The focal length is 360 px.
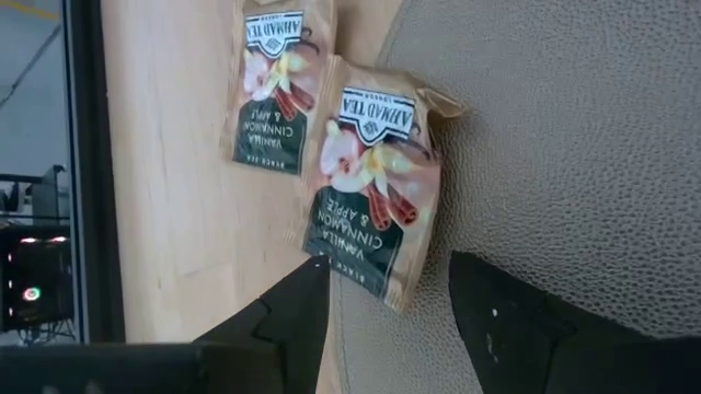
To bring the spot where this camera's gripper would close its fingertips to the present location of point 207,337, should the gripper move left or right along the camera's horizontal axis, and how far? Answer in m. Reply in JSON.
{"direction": "left", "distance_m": 0.035}

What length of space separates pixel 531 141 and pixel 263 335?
88 mm

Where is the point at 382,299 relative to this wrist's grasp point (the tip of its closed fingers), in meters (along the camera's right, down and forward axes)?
(-0.001, 0.013, 0.005)

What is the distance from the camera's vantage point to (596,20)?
94mm

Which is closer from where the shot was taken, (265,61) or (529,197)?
(529,197)

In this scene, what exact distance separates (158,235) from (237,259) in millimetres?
72

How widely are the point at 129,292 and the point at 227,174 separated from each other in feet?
0.38

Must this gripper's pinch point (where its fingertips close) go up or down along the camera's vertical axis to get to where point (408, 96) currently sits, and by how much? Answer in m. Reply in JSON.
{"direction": "up", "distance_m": 0.051}

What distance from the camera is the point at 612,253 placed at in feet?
0.29

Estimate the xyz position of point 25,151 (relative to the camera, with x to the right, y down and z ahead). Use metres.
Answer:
(-2.610, -0.390, 2.796)

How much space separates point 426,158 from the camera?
105mm

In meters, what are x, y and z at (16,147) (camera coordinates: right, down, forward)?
(-2.780, -0.441, 2.902)

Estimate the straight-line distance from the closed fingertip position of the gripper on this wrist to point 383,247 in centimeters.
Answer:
0.6

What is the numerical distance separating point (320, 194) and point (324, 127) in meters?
0.03

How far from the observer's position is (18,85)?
2.99m

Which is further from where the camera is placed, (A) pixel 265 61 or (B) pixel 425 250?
(A) pixel 265 61

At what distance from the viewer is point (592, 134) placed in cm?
9.3

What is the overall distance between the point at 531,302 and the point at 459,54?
0.08 meters

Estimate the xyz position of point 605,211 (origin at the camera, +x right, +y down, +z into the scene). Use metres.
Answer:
(0.065, 0.003, 0.091)

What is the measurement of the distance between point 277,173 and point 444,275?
0.08m

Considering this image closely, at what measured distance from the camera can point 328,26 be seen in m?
0.14

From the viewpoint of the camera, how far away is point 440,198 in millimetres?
115

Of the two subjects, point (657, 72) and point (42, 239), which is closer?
point (657, 72)

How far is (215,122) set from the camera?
0.601 feet

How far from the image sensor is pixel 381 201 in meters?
0.11

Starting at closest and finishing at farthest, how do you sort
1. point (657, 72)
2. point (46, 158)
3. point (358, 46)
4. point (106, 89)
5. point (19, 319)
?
point (657, 72)
point (358, 46)
point (106, 89)
point (19, 319)
point (46, 158)

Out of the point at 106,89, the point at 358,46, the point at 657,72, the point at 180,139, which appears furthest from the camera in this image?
the point at 106,89
